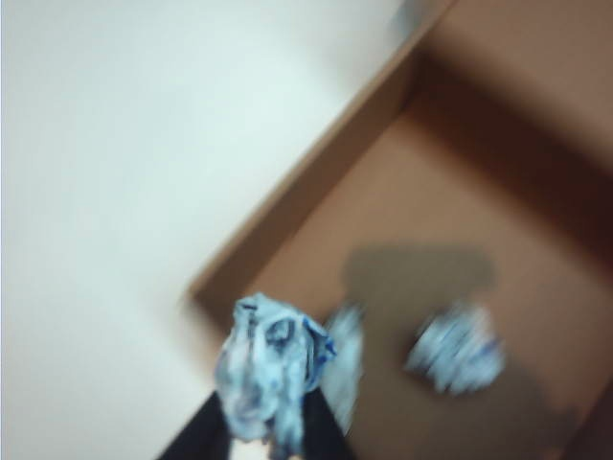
The camera is separated from the spot at (133, 143) by three hundred fifteen millimetres.
Relative to the camera, the spot at (110, 74) is deeper than the spot at (572, 289) by eighty-one millimetres.
The z-distance from the camera to the spot at (150, 138) is three hundred fourteen millimetres.
By my estimate, the spot at (104, 346) is two hundred seventy-seven millimetres from the camera.
The segment joining the spot at (198, 267) and the spot at (133, 143) has a length of one hundred seven millimetres.
The actual distance between the spot at (104, 346) and the spot at (140, 182) is close to one hundred eleven millimetres.
The depth of the spot at (198, 267) is two hundred eighty-four millimetres.
Along the camera's viewing axis, the spot at (140, 182) is three hundred six millimetres out.
